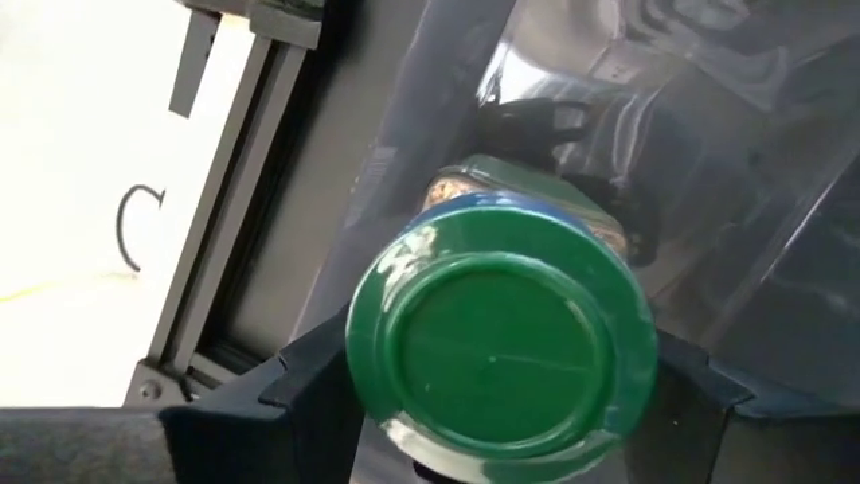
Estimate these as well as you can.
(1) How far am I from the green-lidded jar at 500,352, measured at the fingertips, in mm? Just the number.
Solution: 42
